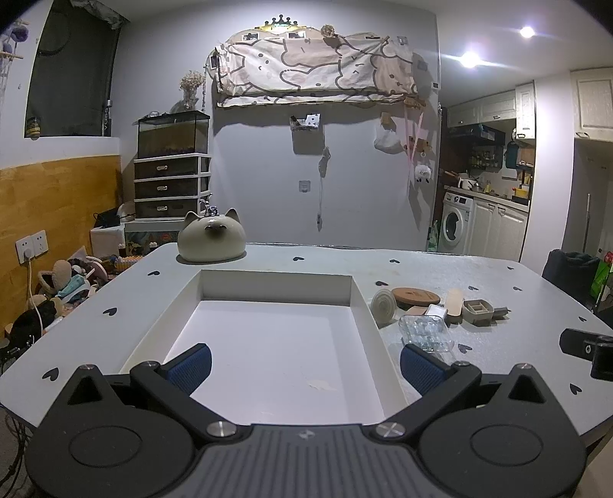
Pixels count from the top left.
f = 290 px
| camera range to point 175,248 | 75.6 centimeters |
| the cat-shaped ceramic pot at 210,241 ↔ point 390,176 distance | 99.6 centimeters |
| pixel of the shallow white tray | 367,325 |
